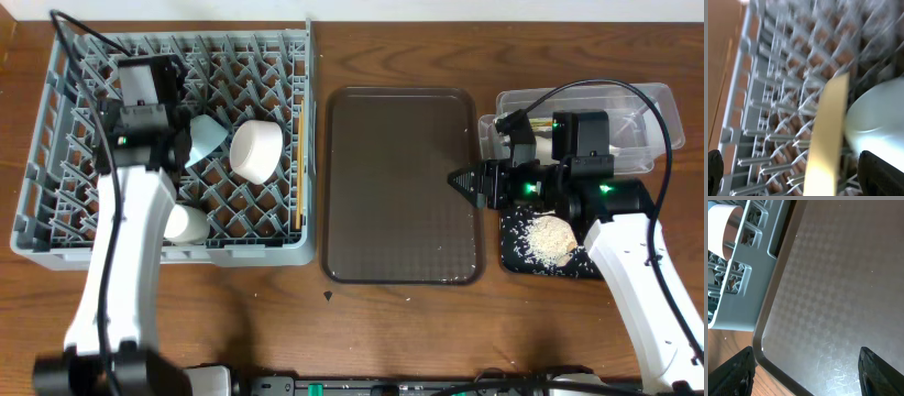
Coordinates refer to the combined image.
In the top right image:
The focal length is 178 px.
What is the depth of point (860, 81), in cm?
29.7
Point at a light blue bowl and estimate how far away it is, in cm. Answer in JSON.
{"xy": [900, 125], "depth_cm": 16.7}
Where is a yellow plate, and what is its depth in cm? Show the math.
Position in the image: (827, 135)
Edges: (812, 132), (842, 136)
Size in pixels = √((842 - 812)² + (136 - 132)²) = 30 px
Actual size ≈ 2.7 cm
Distance from the camera = focal length · actual size / size in pixels = 178 · 2.7 / 30 = 16.0 cm
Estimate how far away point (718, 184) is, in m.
0.096
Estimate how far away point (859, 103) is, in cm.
20.4
